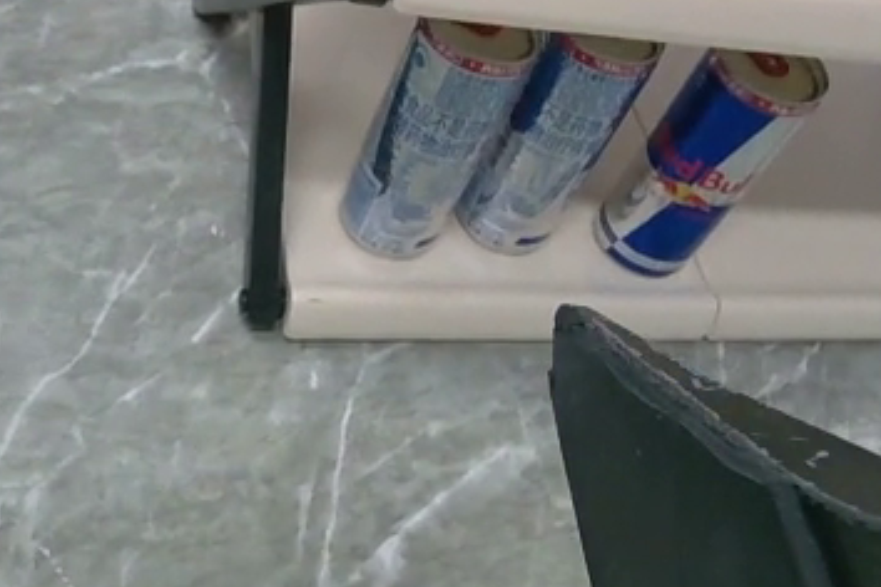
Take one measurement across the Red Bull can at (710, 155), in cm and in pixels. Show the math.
Physical size ≈ 4.8 cm
Endpoints: (664, 118), (748, 185)
Size in the image = √((748 − 664)² + (185 − 118)²) = 107 px
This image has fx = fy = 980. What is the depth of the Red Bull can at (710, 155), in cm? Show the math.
Distance = focal length × physical size / size in the image = 980 × 4.8 / 107 = 44.0 cm
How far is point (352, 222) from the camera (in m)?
0.47
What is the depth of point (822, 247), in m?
0.55
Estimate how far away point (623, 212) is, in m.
0.49
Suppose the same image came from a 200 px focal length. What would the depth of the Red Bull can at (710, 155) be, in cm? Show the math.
Distance = focal length × physical size / size in the image = 200 × 4.8 / 107 = 9.0 cm
